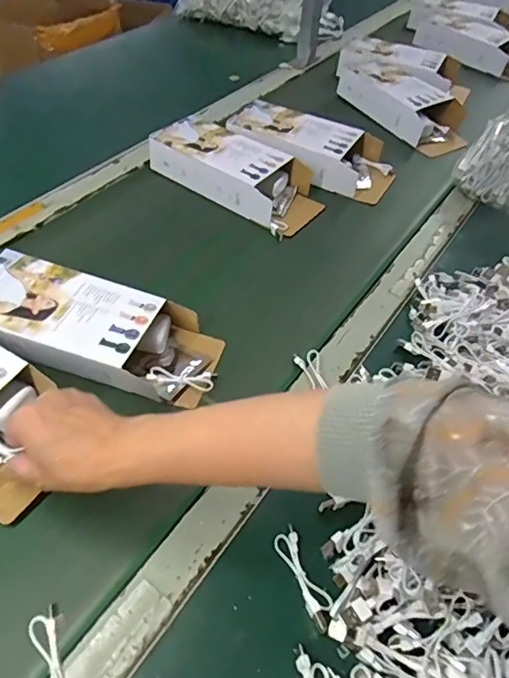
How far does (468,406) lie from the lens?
0.888ft

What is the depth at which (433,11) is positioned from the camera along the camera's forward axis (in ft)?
3.677

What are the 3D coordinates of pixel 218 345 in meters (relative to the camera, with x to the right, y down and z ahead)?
(-0.039, 0.006, 0.543)

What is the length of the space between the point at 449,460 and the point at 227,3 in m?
1.194

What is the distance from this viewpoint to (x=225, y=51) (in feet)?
3.873

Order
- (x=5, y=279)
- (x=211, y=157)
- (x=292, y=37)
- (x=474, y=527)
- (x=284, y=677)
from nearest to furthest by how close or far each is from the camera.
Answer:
(x=474, y=527) → (x=284, y=677) → (x=5, y=279) → (x=211, y=157) → (x=292, y=37)

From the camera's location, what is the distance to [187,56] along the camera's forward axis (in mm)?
1233

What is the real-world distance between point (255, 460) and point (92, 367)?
226 millimetres

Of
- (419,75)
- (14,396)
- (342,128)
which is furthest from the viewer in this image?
(419,75)

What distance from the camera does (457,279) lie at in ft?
2.004

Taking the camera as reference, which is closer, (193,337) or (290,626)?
(290,626)

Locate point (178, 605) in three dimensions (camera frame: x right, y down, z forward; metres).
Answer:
(-0.056, 0.197, 0.376)

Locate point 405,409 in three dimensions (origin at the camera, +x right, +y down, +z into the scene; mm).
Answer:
(79, 37, 267)

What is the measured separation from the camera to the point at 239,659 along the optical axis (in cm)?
35.5

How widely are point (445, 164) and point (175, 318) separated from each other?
0.540 m

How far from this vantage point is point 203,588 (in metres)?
0.384

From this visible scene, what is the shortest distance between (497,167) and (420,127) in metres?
0.187

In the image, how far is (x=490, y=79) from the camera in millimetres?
1047

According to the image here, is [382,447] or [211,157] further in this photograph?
[211,157]

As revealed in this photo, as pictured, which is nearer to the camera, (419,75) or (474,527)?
(474,527)

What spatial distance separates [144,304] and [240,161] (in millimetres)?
292

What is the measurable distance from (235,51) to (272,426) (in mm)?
1115

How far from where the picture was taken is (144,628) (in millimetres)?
366
